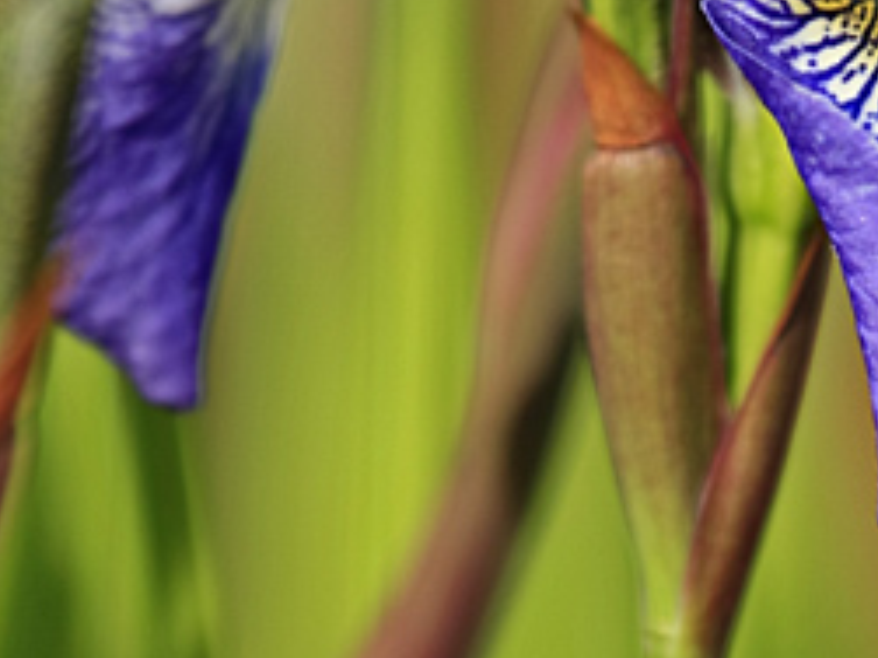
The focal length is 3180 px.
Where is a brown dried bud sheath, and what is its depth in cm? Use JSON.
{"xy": [652, 313], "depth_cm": 17.3}
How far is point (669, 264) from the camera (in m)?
0.173
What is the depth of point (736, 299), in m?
0.181
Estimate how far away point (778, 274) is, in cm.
17.9
